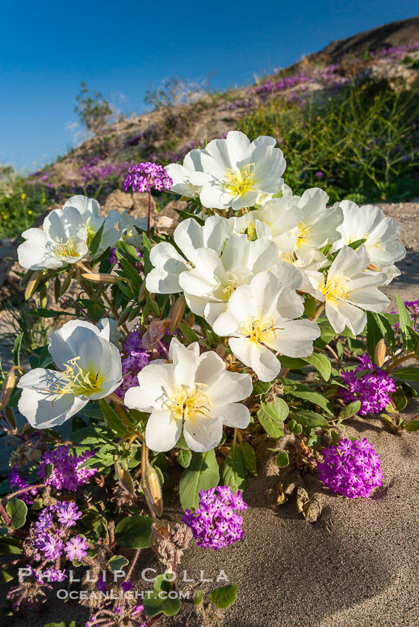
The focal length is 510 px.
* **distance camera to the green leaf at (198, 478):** 35.4 cm
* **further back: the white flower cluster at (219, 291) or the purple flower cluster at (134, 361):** the purple flower cluster
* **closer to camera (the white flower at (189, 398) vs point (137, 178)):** the white flower at (189, 398)
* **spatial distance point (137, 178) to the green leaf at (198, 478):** 23.1 cm
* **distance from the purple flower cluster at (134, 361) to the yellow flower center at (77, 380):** 5.8 cm
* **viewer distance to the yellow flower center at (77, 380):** 30.3 cm
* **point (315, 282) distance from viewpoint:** 30.9 cm
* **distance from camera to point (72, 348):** 31.2 cm
